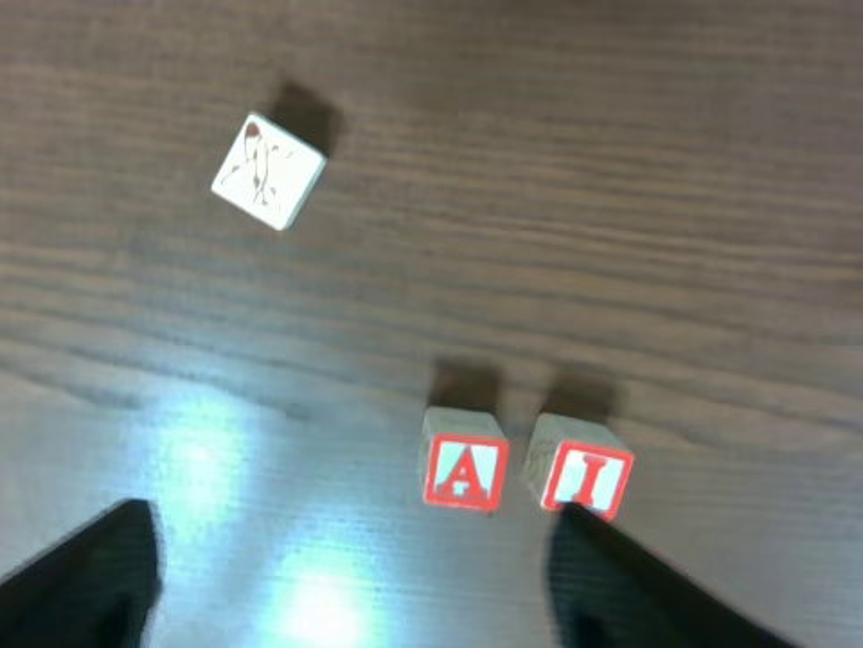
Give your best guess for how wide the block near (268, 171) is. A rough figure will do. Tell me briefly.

It measures about 31 millimeters.

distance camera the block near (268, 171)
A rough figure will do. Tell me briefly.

Roughly 207 millimeters from the viewpoint.

